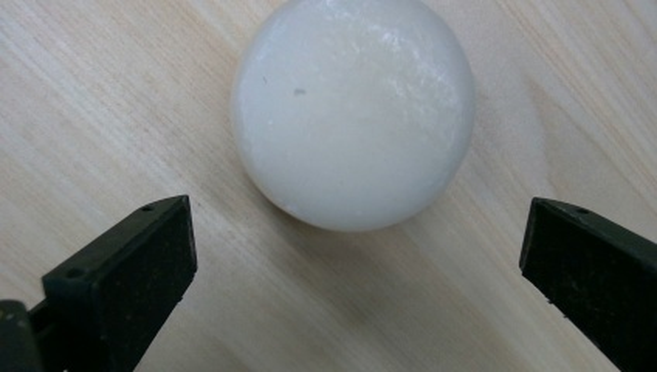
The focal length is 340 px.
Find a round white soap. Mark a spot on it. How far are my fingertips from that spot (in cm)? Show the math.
Where the fingertips would meet: pixel (354, 205), depth ~ 11.2 cm
Round white soap: pixel (352, 107), depth ~ 8.3 cm
Ahead = object depth - fingertip depth = 8.3 - 11.2 = -2.9 cm
Right of the fingertips ~ -0.3 cm
Down from the fingertips ~ -2.6 cm
Straight-line distance = sqrt(ahead**2 + right**2 + down**2) = sqrt((-2.9)**2 + (-0.3)**2 + (-2.6)**2) = 3.9 cm
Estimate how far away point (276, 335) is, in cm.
13.2
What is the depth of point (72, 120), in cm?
11.5
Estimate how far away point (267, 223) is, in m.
0.124
